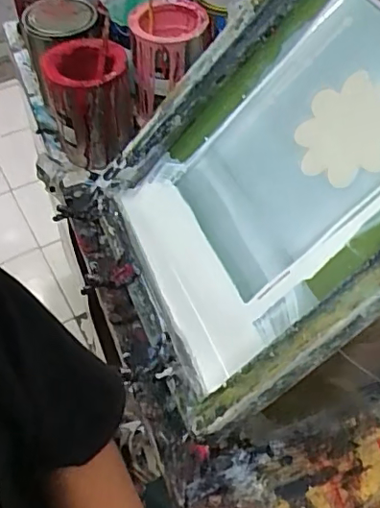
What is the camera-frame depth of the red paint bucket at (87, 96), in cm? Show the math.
Opposite edges: (74, 39), (102, 169)
True size across the line of sight: about 18.8 cm
Size in pixels = sqrt((102 - 74)^2 + (169 - 39)^2) = 133 px
Focal length: about 540 px
Depth = focal length * true size / size in pixels = 540 * 18.8 / 133 = 76.3 cm
